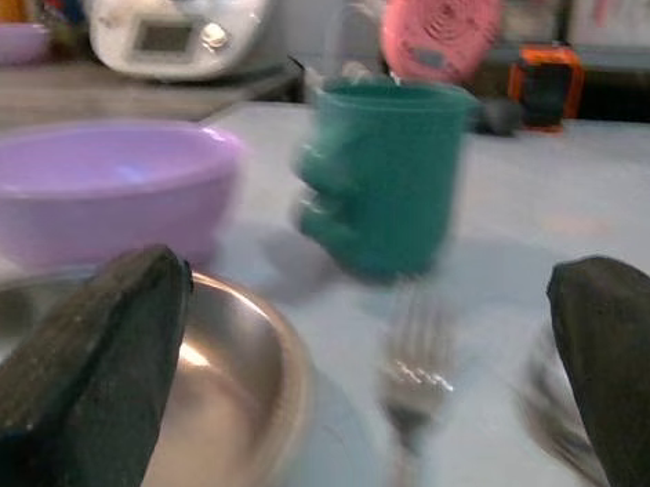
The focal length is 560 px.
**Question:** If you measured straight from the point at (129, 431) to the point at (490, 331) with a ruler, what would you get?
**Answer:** ~198 millimeters.

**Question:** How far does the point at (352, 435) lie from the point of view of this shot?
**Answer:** ~186 millimeters.

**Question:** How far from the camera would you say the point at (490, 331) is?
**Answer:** ~244 millimeters.

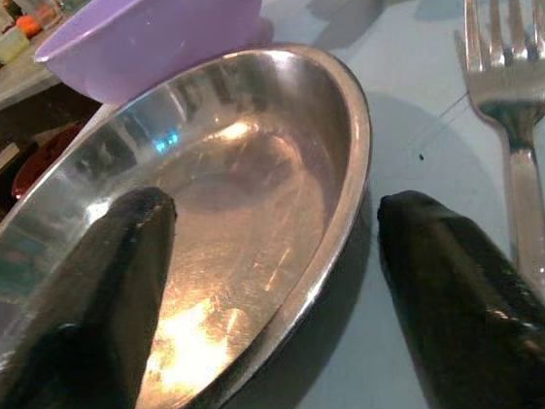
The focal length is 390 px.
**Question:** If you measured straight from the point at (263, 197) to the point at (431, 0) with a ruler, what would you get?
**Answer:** ~108 millimeters.

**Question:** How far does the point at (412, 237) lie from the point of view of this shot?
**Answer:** ~87 millimeters.

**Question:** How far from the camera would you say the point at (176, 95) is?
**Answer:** ~184 millimeters.

